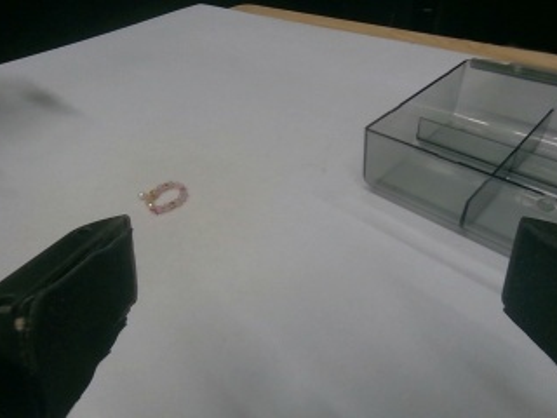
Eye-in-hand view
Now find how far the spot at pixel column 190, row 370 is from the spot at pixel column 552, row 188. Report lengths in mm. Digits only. 214
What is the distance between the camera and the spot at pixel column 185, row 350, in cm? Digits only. 16.4
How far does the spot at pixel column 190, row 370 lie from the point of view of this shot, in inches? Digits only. 6.2
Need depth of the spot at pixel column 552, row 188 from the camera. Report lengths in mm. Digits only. 211
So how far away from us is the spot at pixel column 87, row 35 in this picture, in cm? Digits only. 60.8
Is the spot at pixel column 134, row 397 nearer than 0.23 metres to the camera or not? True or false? true
